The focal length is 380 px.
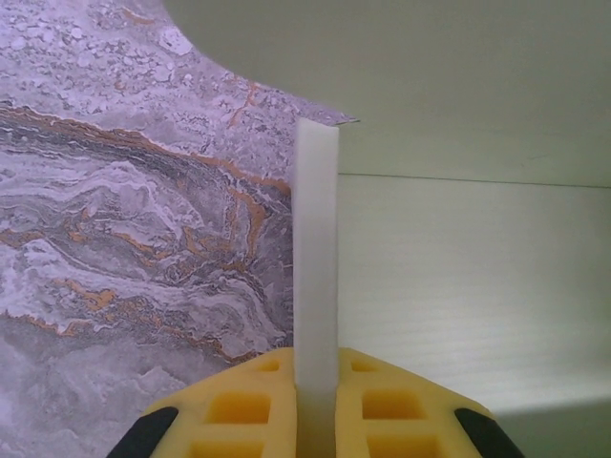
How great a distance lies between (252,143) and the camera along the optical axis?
12.2 centimetres

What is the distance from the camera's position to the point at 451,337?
10.9 cm

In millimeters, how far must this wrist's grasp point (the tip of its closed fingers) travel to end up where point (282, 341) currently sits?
24

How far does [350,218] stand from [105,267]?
0.238 feet

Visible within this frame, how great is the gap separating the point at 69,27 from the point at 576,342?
18.4 cm

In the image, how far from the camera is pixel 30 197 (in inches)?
4.13

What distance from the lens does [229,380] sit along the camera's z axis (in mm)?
73

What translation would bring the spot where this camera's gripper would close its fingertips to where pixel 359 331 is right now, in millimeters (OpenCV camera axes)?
(13, -6, 15)

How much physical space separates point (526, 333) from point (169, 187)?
0.117 metres

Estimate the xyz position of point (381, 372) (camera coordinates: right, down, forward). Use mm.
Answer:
(14, 29, 75)

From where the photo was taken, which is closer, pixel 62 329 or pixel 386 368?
pixel 386 368

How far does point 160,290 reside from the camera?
0.109 meters

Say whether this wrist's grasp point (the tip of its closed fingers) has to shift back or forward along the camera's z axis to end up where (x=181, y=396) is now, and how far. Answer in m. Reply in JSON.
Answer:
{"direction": "back", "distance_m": 0.026}

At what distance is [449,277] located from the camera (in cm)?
11.1

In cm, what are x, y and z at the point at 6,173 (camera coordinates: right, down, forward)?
(-8.6, -1.6, 10.4)

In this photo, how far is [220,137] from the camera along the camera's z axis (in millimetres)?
120

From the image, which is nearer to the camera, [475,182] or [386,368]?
[386,368]

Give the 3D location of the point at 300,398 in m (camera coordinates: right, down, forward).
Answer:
(-0.002, 0.031, 0.069)

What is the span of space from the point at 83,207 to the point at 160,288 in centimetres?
3.2

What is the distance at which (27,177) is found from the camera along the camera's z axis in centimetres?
10.5

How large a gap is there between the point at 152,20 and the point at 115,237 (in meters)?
0.071

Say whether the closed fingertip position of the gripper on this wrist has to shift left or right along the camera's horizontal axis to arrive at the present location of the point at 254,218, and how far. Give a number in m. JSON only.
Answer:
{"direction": "left", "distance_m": 0.019}

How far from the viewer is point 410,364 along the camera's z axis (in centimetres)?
10.8

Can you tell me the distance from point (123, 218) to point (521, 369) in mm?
126
